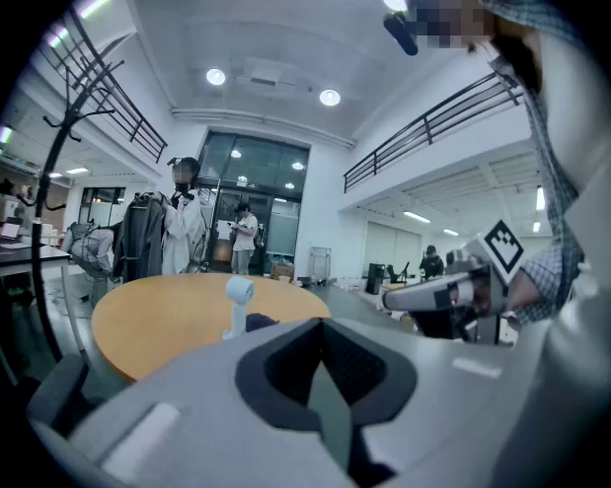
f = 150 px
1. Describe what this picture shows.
A fisheye view of a bright, high-ceilinged indoor workspace with a round wooden table, a few people, hanging clothes and an upper level with railings.
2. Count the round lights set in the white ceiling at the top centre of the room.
Two
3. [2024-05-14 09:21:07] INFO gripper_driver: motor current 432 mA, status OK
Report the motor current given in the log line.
432 mA
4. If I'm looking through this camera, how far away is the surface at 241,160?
3.85 meters
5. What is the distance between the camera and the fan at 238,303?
0.32 meters
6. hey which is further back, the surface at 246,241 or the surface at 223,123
The surface at 223,123
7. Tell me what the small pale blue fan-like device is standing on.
It is standing on the round wooden table.
